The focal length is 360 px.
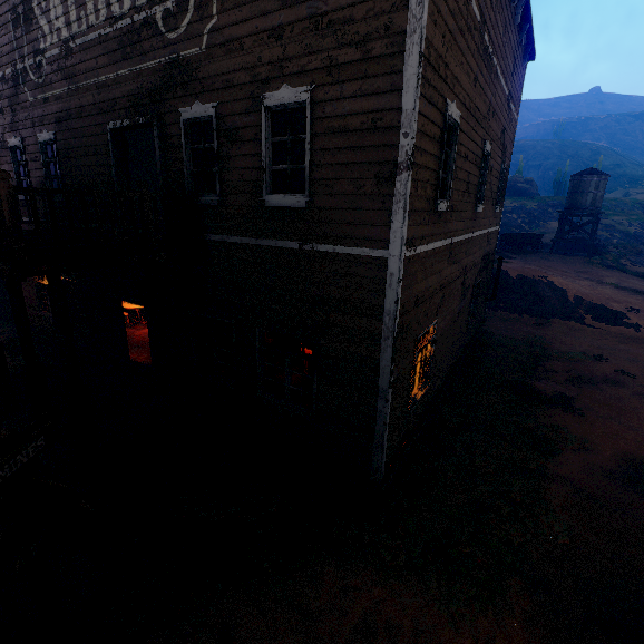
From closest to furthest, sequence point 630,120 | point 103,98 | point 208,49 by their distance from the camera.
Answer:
point 208,49, point 103,98, point 630,120

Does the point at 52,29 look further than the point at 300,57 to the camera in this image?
Yes

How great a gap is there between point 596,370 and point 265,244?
13.9m

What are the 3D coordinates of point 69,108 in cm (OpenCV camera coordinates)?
(-616, -522, 846)

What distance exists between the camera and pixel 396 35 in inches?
174

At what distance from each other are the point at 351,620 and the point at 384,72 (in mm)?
7555

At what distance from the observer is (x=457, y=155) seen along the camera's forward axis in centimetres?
694

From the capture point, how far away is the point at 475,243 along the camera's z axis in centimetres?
1049

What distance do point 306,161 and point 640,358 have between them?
16.9 meters

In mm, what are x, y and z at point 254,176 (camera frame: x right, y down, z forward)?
(-1180, -2540, 6098)

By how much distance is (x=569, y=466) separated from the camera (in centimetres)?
850

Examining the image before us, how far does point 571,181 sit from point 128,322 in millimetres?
33643

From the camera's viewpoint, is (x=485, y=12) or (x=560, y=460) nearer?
(x=485, y=12)

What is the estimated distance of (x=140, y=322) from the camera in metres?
14.2

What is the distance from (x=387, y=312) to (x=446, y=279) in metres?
3.32

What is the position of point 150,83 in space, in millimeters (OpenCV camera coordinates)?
(-3370, -4711, 6823)

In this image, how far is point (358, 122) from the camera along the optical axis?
4.94m

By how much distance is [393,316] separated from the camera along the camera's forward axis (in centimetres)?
540

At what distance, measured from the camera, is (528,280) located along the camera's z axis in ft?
68.3

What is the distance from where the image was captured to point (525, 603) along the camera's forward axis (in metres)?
5.55

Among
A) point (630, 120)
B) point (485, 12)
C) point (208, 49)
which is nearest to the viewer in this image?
point (208, 49)

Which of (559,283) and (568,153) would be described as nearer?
(559,283)

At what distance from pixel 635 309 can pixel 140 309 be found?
79.5 feet
